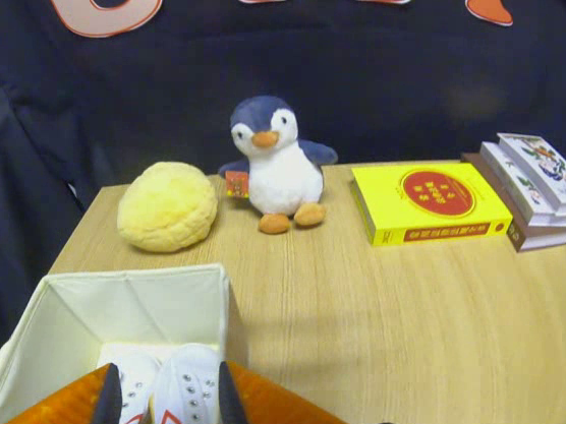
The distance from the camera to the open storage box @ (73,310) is 29.9 centimeters.
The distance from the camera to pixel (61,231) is 92.6 centimeters.
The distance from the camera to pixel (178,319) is 31.6 centimeters.
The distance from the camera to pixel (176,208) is 47.1 centimeters.
